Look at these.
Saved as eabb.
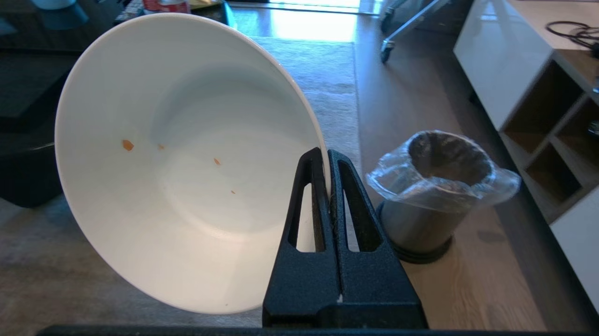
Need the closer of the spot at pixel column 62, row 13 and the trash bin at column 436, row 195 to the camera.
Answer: trash bin at column 436, row 195
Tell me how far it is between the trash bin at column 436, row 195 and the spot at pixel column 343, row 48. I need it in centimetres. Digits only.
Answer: 123.9
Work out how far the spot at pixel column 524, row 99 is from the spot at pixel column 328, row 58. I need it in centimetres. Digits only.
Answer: 90.6
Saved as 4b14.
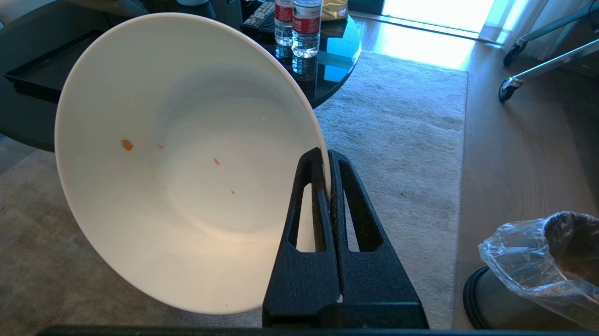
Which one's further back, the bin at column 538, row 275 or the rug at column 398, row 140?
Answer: rug
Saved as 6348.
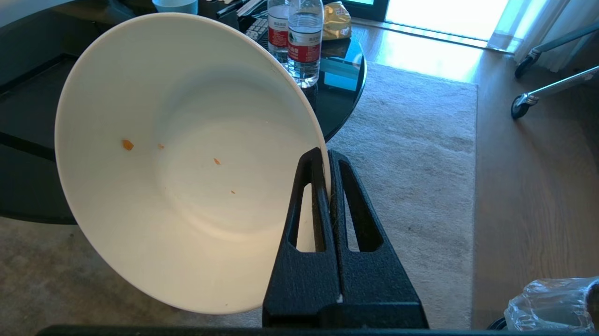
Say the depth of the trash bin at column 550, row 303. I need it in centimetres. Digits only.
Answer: 52.3
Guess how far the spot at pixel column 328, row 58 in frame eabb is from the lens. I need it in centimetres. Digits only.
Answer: 157.0
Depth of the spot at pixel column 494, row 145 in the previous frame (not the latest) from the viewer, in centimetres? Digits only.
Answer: 117.2
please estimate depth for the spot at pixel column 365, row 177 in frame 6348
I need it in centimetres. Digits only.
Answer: 103.3
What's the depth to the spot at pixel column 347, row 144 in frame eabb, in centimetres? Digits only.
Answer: 115.0
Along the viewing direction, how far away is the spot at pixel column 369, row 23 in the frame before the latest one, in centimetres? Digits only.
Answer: 182.7
